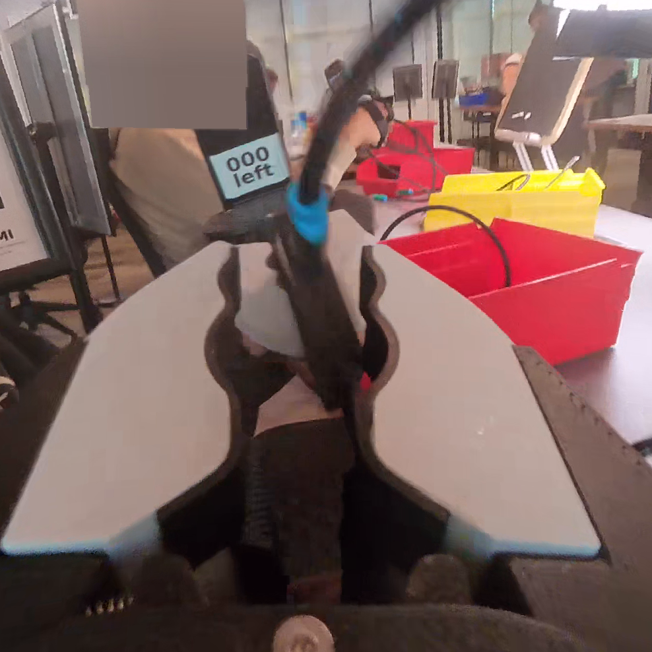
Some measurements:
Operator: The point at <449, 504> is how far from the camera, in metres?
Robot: About 0.070 metres.
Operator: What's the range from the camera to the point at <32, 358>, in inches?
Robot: About 15.0 inches.
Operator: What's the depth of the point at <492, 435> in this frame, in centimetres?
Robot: About 8.0 centimetres.
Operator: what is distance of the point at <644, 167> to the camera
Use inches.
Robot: About 120.6 inches.
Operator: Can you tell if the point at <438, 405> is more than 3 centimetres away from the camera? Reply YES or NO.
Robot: YES.
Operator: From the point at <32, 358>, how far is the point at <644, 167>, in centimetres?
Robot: About 348.9 centimetres.
